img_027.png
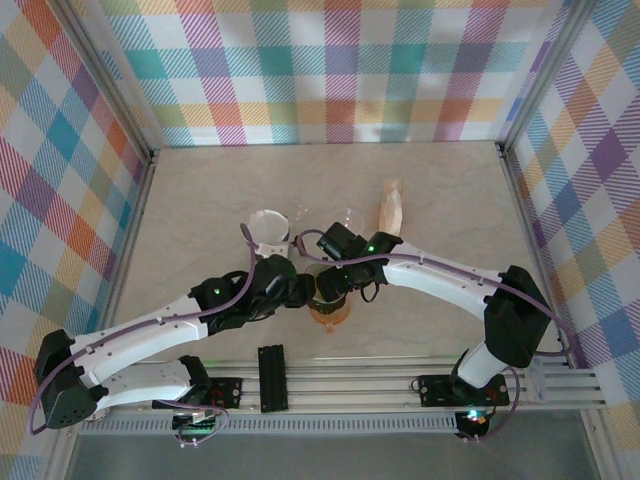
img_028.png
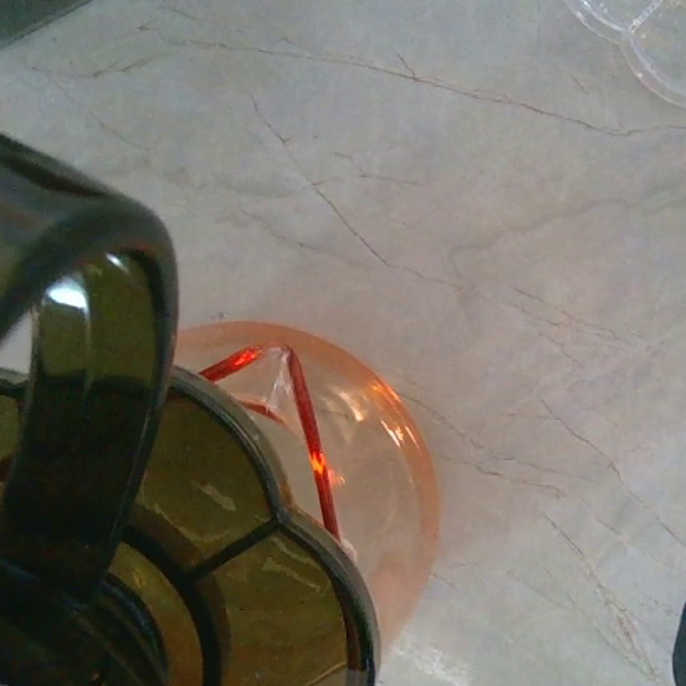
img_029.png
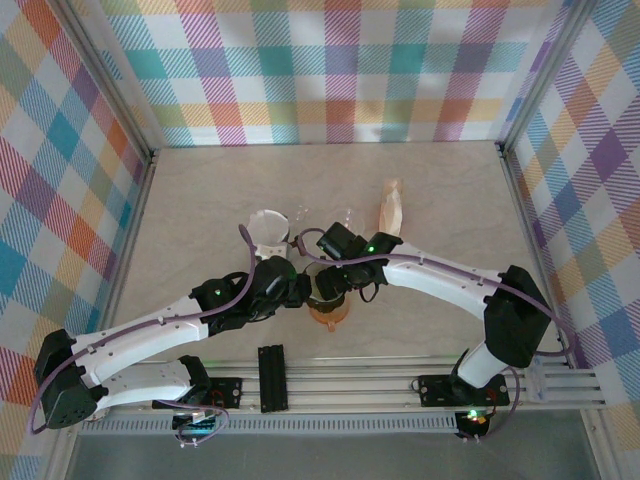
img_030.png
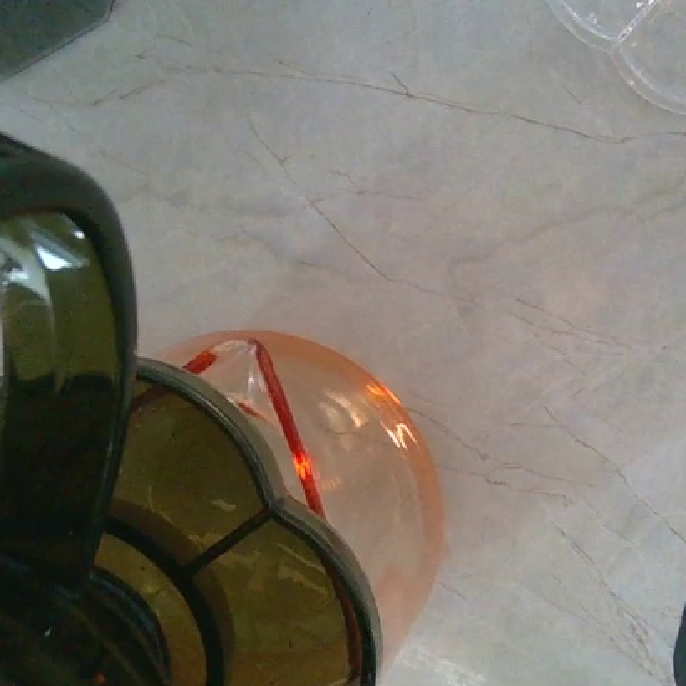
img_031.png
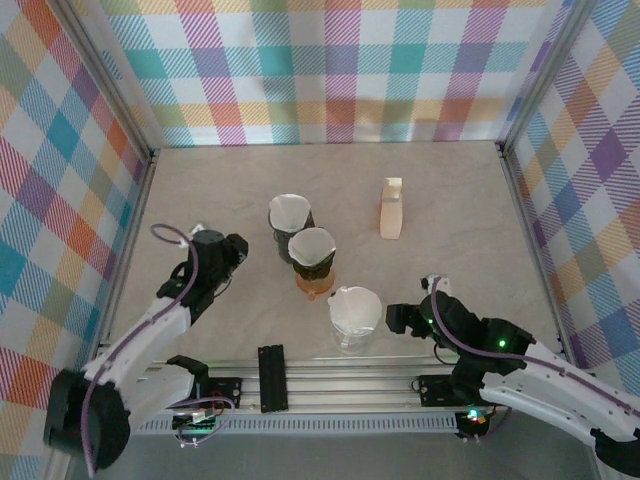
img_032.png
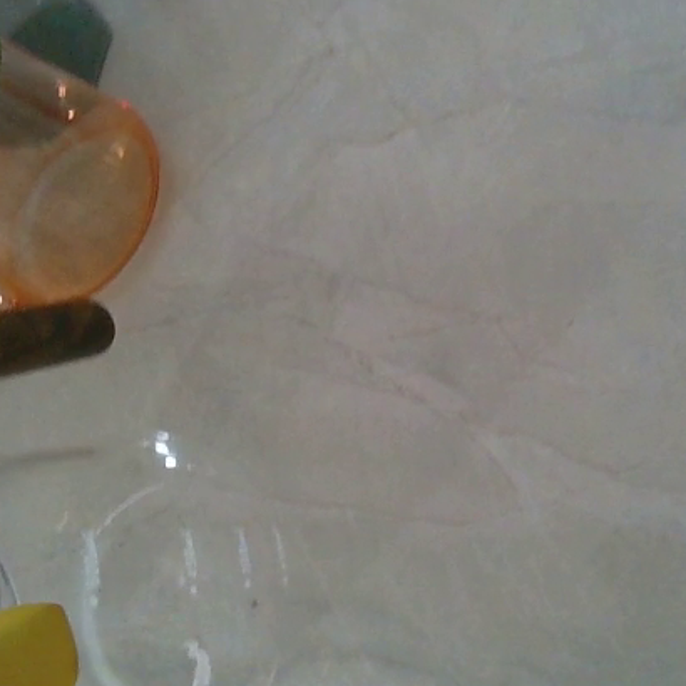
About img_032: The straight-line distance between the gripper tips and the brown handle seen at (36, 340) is 17 centimeters.
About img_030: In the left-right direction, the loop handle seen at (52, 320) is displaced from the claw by 3 centimeters left.
